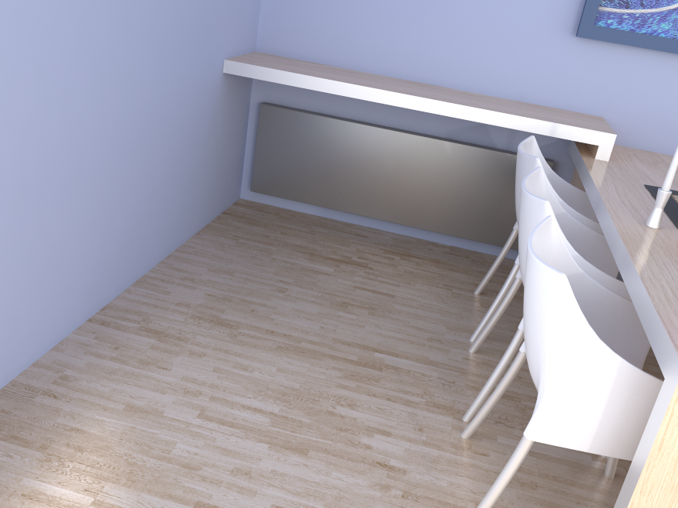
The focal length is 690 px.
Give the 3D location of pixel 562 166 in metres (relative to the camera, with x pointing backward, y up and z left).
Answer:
(-3.55, 0.45, -1.15)

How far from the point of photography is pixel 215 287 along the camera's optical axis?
2.92m

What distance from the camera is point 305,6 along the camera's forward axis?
3541 millimetres

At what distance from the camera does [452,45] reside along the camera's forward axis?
3.45 m

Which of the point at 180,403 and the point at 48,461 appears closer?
the point at 48,461

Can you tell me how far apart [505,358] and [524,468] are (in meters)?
0.34

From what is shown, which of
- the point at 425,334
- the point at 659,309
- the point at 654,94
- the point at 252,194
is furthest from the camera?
the point at 252,194

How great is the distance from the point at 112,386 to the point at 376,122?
6.83 feet

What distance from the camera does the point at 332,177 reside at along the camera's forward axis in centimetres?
375

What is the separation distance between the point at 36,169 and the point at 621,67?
269 cm

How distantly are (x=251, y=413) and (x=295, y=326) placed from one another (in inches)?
23.8

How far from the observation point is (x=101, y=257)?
252 cm

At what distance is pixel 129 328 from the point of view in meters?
2.52

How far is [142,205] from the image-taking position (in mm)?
2761

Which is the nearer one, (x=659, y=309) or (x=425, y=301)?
(x=659, y=309)

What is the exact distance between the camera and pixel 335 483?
6.38 feet

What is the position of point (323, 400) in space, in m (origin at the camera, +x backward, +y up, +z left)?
(-2.30, -0.49, 0.05)

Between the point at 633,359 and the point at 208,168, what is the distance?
85.7 inches

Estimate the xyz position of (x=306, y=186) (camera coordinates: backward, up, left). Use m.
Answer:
(-3.80, 0.38, 0.18)

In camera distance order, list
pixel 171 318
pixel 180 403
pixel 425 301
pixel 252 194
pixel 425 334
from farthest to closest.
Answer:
pixel 252 194 > pixel 425 301 > pixel 425 334 > pixel 171 318 > pixel 180 403

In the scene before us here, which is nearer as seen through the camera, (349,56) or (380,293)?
(380,293)

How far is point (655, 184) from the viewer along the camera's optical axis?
2776 millimetres

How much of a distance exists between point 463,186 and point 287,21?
1269mm
